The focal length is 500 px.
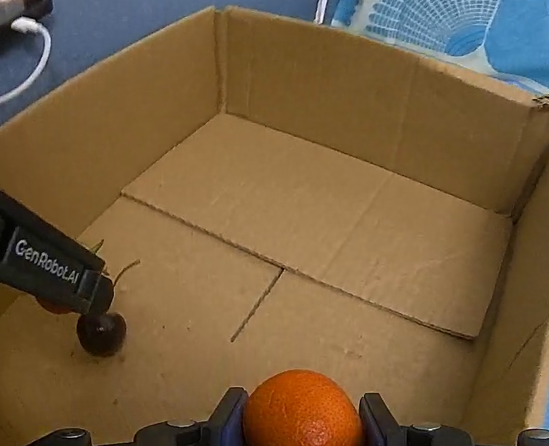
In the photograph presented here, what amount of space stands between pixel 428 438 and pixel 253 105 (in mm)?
355

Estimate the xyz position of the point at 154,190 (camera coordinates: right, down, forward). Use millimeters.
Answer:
(-85, -24, 356)

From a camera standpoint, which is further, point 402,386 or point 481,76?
point 481,76

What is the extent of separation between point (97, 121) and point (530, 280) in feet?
0.882

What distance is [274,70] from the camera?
38.5 centimetres

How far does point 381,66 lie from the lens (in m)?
0.341

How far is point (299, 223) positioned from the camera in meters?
0.339

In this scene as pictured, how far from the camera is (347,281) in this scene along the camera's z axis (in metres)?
0.303

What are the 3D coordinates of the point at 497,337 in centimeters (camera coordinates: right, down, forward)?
(11.7, 5.9, 24.4)

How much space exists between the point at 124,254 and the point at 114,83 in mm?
111

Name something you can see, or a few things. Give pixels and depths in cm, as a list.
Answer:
- dark cherry (102, 334): 24.8 cm
- orange (302, 432): 11.0 cm

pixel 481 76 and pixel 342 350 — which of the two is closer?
pixel 342 350

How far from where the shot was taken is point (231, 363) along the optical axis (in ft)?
0.860

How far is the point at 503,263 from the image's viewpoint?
312mm

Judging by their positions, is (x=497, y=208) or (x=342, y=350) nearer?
(x=342, y=350)

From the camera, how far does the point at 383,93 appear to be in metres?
0.351

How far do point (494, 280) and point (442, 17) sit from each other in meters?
0.371

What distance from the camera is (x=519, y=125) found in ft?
1.002
